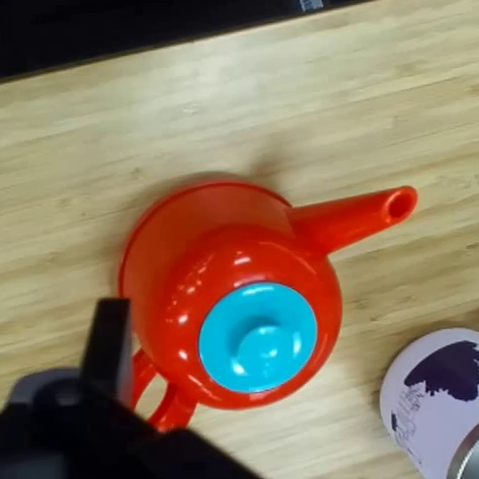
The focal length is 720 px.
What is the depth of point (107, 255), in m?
0.406
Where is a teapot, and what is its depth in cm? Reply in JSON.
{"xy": [225, 272], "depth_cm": 33.3}
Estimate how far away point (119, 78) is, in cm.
37.3
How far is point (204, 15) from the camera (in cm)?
138.4
